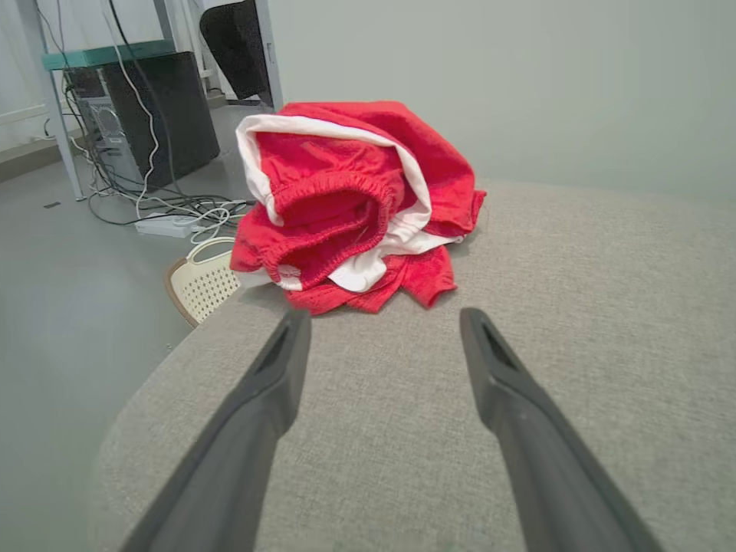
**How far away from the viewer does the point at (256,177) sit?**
10.8in.

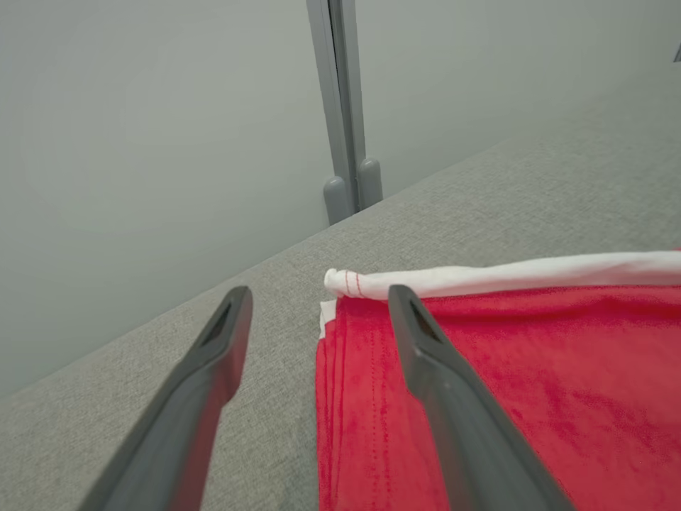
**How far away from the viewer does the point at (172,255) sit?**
18.4in.

